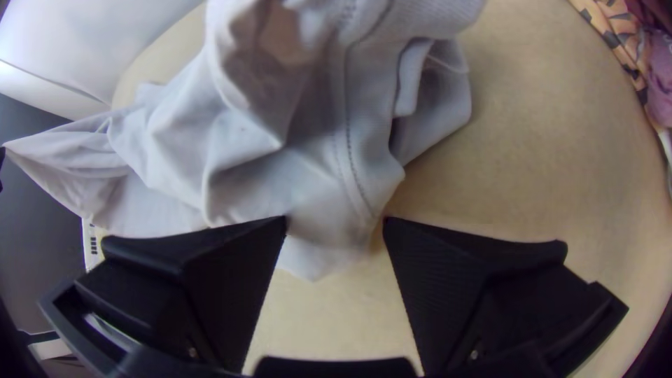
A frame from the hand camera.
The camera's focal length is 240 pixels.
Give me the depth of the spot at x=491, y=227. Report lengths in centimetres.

11.1 cm

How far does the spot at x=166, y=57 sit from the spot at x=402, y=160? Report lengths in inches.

16.5 in

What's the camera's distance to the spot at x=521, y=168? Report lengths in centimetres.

10.9 cm

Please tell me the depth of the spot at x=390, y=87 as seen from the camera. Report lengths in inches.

3.6 in

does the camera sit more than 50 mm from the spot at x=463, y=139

yes

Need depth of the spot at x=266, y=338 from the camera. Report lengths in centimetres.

14.9 cm

